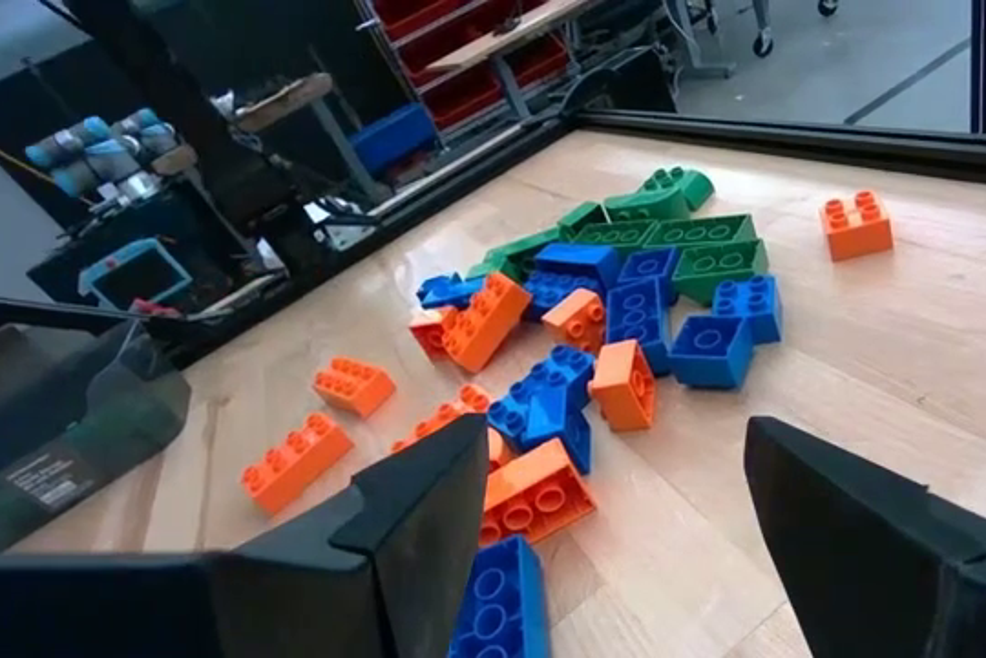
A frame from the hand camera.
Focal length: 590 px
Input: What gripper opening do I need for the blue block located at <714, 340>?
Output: Approximately 3.8 cm.
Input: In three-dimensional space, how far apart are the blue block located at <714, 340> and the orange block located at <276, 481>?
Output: Approximately 27.5 cm.
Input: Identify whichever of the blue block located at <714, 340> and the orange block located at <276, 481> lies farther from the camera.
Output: The orange block.
